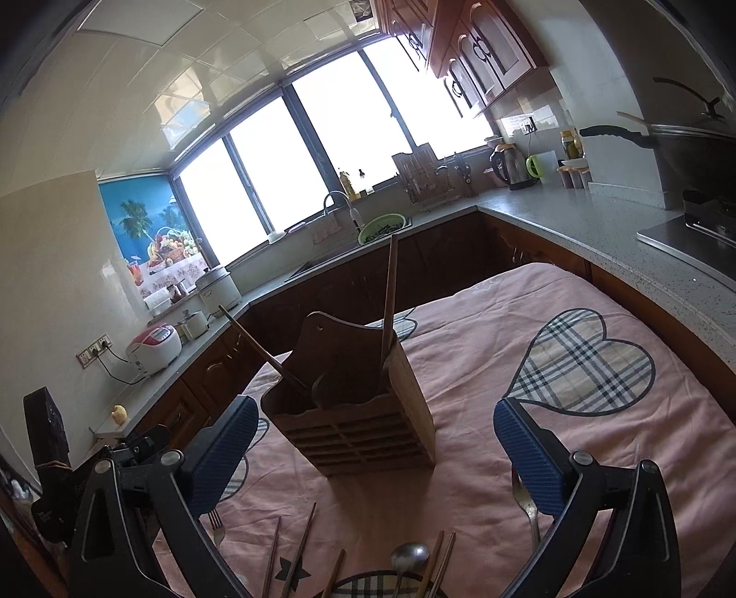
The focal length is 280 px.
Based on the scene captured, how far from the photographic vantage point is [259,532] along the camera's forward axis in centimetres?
25.2

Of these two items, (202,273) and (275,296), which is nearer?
(275,296)

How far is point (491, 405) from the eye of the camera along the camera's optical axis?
1.008 feet

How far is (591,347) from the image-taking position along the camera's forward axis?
0.282 meters

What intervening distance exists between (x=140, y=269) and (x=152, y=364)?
0.929 m

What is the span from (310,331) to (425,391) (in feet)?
0.622

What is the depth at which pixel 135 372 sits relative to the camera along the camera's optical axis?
1.133 metres

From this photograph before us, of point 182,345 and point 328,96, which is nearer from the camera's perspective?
point 182,345

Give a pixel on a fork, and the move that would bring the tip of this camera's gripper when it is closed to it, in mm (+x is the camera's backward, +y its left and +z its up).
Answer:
(529, 510), offset (-42, -133, -132)

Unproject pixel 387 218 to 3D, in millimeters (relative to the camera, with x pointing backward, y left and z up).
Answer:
(-1722, -85, 616)

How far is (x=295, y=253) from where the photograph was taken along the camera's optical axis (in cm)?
208.0

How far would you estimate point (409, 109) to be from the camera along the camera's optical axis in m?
1.691

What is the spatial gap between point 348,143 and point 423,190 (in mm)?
753

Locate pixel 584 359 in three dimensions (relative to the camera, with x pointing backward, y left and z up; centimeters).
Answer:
(-27.6, -26.1, -5.5)

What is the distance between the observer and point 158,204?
1.770 meters

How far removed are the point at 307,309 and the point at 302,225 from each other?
751mm

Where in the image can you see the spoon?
[407,559]

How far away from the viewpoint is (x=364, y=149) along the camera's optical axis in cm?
185.9

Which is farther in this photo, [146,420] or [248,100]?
[248,100]
